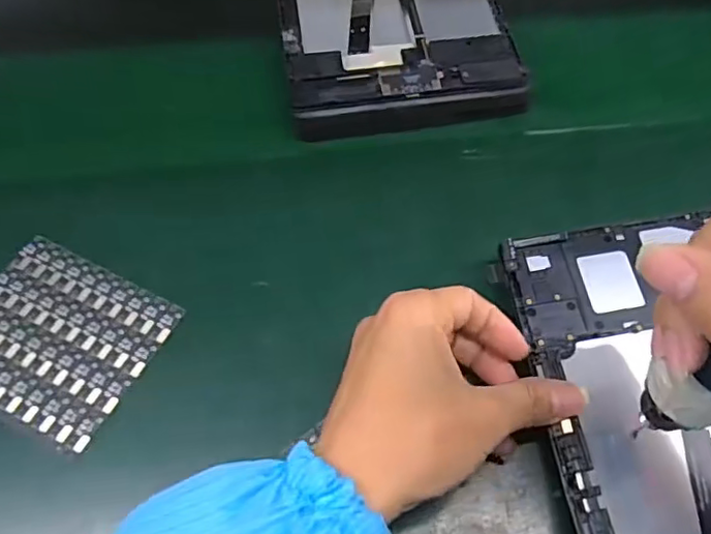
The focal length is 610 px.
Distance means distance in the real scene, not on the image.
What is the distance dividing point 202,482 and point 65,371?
0.12 m

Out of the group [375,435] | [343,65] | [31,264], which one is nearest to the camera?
[375,435]

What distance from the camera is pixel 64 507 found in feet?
0.97

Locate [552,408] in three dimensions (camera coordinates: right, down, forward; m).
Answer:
(0.086, 0.061, 0.264)

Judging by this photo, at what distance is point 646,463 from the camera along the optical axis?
0.34 metres

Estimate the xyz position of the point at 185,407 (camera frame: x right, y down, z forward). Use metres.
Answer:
(-0.081, 0.067, 0.312)

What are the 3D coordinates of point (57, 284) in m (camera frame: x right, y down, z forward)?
(-0.156, 0.008, 0.346)

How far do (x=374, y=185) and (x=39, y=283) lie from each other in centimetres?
18.9

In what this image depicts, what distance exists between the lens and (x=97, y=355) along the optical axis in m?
0.33

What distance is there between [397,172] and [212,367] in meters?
0.16

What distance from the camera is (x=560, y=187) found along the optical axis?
358 millimetres

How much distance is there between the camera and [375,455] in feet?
0.72

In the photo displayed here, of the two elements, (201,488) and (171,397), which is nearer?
(201,488)

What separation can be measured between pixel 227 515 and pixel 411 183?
8.60 inches

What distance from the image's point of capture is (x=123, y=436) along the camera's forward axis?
1.015 feet

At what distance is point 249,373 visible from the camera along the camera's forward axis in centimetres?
31.6

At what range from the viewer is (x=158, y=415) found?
31.2 centimetres

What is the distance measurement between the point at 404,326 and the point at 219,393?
113 millimetres

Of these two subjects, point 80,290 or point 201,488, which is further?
point 80,290

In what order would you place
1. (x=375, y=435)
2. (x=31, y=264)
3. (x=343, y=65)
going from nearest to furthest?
(x=375, y=435) → (x=31, y=264) → (x=343, y=65)

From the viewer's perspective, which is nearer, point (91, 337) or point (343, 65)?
point (91, 337)

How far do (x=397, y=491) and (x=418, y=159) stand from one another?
218 millimetres

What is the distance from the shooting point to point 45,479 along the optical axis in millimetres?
297
